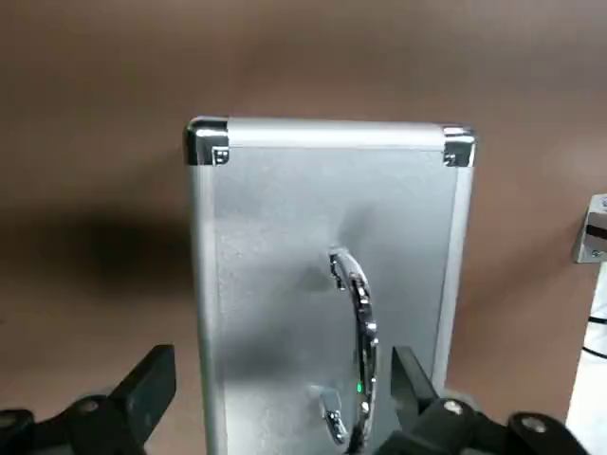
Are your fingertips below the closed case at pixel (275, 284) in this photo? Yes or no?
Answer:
Yes.
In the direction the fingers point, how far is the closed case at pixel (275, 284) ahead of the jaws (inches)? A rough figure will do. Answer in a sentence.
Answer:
The along-axis distance from the fingertips to the closed case at pixel (275, 284) works out to 2 inches.
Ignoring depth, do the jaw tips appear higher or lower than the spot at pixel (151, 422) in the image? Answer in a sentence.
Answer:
The jaw tips are higher in the image.
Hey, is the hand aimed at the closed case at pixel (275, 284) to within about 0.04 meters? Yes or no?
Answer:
Yes
